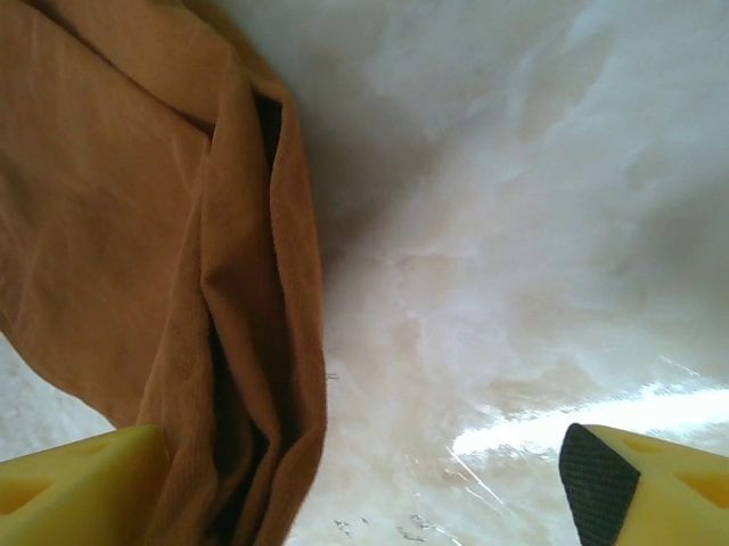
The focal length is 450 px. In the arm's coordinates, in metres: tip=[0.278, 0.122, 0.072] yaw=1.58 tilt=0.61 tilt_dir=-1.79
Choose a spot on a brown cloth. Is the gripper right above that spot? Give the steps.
Brown cloth: pixel (105, 124)
Where the gripper would land: (478, 336)
Offset right in the image: about -0.189 m
Offset up in the image: about 0.067 m
Image right, in the arm's axes = (cos(yaw), sin(yaw)) = (cos(1.58), sin(1.58)) = (-0.009, 1.000)
Image up, in the arm's axes = (-sin(yaw), cos(yaw)) = (-1.000, -0.009)
Move = offset right * image right + offset up * image up = -0.189 * (-0.009, 1.000) + 0.067 * (-1.000, -0.009) = (-0.065, -0.190) m
Target = tip + move = (0.278, 0.122) + (-0.065, -0.190) = (0.213, -0.068) m
Length of the move = sqrt((-0.065)^2 + (-0.190)^2) = 0.201 m
Lined up (within 0.02 m)? 0.201 >= 0.02, so no
